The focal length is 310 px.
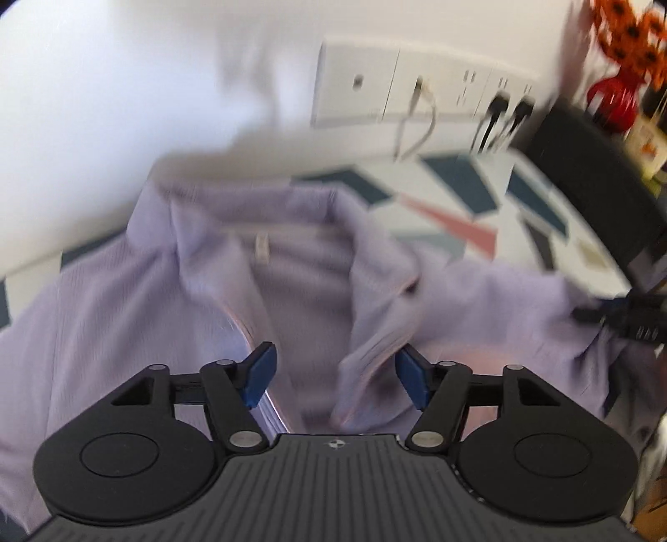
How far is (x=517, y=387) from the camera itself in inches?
2.95

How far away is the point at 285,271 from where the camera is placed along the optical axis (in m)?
0.22

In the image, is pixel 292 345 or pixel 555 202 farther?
pixel 555 202

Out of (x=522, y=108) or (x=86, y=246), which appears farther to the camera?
(x=522, y=108)

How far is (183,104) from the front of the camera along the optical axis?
21.2 cm

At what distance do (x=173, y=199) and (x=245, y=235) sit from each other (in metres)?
0.07

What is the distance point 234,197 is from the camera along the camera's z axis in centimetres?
24.2

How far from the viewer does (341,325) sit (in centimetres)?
20.9

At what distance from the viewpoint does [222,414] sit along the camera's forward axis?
67 millimetres

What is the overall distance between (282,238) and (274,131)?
0.385ft

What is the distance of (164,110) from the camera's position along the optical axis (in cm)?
20.6

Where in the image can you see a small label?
(262,248)

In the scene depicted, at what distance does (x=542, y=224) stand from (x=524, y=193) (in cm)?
6.0

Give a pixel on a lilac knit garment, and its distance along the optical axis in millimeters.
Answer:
[125, 313], 175 millimeters

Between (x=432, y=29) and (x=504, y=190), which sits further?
(x=504, y=190)

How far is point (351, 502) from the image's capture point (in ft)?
0.14

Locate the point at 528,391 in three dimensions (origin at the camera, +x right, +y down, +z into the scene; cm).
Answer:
(5.9, 3.6, 7.7)

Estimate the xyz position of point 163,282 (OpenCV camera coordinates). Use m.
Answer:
(-0.120, 0.005, 0.195)

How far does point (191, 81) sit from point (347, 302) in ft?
0.72
